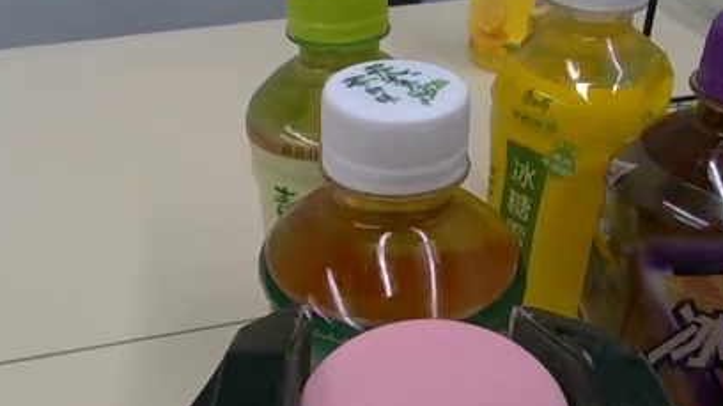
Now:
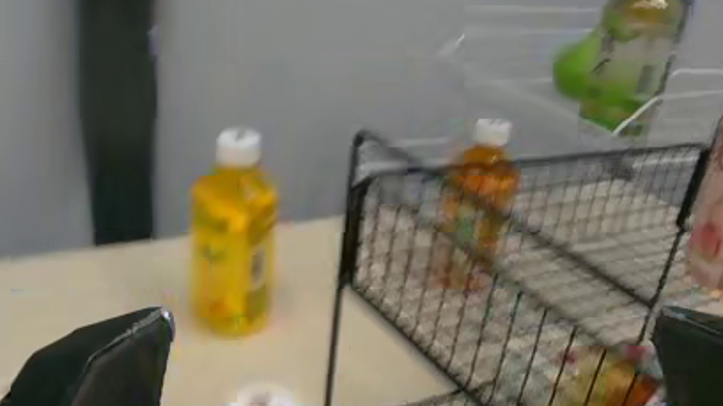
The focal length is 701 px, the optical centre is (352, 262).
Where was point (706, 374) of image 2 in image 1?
on the gripper
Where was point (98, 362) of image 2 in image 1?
on the gripper
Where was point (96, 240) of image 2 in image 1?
hidden
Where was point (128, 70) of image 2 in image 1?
out of view
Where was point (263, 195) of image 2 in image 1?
out of view
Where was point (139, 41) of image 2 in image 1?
out of view
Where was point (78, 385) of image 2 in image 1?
on the gripper
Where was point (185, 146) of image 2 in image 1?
out of view
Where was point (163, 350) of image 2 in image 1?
on the gripper
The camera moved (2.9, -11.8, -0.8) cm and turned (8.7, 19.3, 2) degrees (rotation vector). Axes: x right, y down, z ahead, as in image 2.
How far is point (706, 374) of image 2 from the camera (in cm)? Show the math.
Match in image 1: it moves with the camera, so can't triangulate
Estimated depth ≈ 8.7 cm
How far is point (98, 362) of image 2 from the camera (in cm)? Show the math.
Match in image 1: it moves with the camera, so can't triangulate
Estimated depth ≈ 7.6 cm
